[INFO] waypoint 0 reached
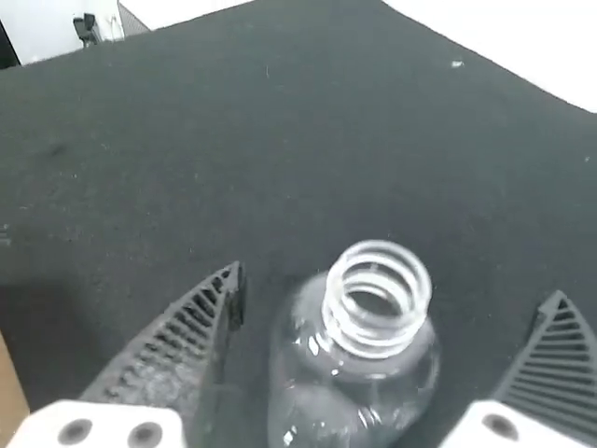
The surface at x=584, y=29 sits 320 mm from the camera.
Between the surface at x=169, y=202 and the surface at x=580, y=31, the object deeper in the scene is the surface at x=580, y=31.
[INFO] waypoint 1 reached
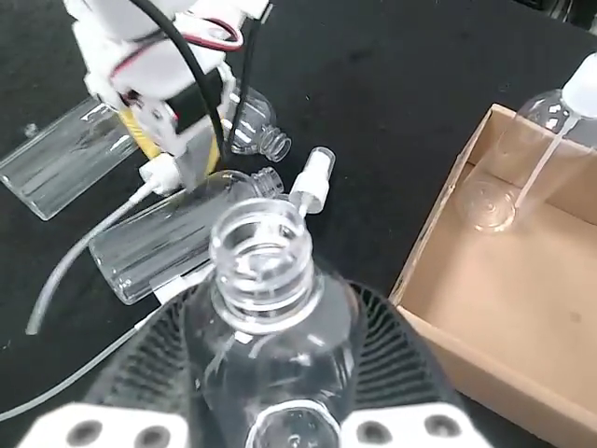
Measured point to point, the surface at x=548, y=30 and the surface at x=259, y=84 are 249 mm apart.
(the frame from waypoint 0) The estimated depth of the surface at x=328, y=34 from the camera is 348 mm.
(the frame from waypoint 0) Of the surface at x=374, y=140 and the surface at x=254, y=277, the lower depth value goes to the surface at x=254, y=277.
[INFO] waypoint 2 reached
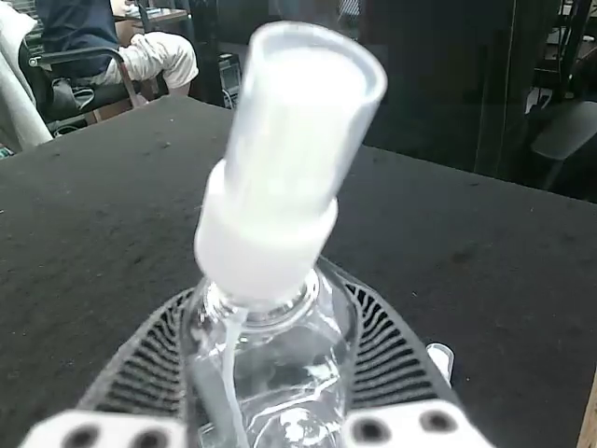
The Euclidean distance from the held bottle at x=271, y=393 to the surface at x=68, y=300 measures 270 mm.
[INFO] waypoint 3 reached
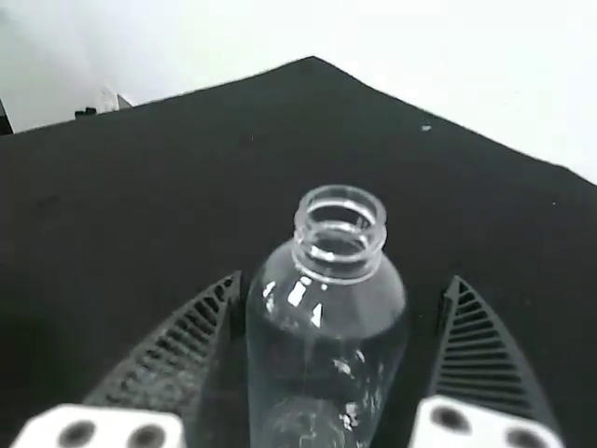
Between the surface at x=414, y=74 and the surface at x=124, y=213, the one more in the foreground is the surface at x=124, y=213.
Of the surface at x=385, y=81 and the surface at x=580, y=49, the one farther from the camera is the surface at x=385, y=81.
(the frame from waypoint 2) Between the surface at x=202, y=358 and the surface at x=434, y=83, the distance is 646 mm.
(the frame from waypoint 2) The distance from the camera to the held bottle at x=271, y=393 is 104 mm.
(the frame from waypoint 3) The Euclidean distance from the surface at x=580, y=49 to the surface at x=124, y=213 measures 350 mm.
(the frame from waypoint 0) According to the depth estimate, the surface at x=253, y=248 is 219 mm from the camera.
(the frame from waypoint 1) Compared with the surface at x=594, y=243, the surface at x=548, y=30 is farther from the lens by 84 mm.
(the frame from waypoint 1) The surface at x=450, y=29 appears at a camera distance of 353 mm.
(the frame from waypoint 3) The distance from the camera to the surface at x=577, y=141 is 340 mm.
